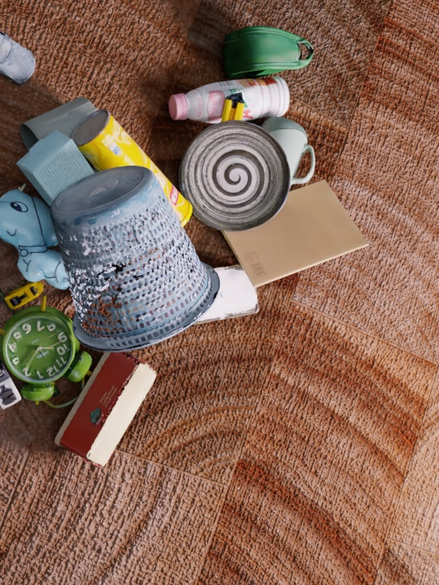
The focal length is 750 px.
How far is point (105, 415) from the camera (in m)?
1.077
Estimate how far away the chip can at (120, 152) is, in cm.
111.6
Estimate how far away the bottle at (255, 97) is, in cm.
122.1
